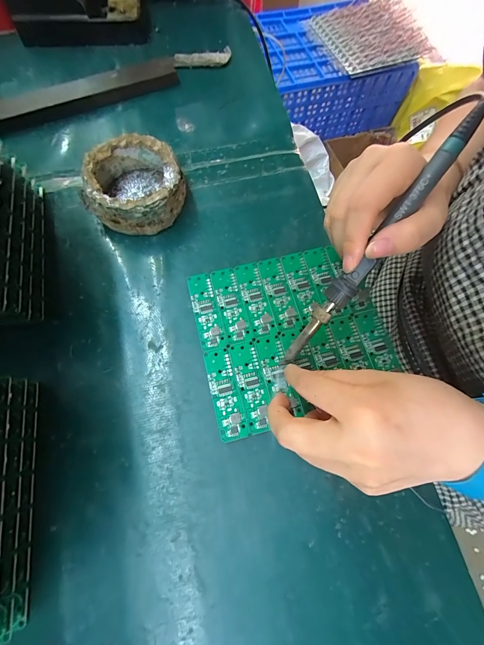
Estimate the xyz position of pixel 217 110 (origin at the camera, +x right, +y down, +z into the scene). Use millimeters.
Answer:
(-29, -253, 327)

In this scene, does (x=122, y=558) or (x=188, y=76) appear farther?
(x=188, y=76)

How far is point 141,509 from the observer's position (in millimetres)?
205

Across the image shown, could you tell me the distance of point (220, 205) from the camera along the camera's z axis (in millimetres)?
285

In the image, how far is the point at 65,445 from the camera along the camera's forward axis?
0.216 meters

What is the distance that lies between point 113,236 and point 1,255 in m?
0.088

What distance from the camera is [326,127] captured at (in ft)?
3.137

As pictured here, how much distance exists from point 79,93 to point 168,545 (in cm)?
44.1

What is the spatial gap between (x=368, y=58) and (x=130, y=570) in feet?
4.037

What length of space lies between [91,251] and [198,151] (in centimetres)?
15.8

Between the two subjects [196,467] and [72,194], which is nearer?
[196,467]

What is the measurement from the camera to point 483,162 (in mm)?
199

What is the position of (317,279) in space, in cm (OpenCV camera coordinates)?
(6.8, -3.9, 24.9)

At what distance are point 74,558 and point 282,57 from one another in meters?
1.200

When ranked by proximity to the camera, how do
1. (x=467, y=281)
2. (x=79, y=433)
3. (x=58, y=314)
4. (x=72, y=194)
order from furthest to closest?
1. (x=72, y=194)
2. (x=58, y=314)
3. (x=79, y=433)
4. (x=467, y=281)

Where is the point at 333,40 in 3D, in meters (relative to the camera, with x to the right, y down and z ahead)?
(0.288, -0.892, 0.857)

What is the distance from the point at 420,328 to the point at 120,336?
294mm

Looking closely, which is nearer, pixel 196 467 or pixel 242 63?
pixel 196 467

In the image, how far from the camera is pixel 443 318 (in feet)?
0.701

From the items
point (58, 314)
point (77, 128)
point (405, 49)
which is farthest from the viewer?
point (405, 49)

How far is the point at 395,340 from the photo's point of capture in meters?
0.314

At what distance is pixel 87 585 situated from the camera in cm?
19.1

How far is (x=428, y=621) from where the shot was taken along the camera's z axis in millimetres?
186
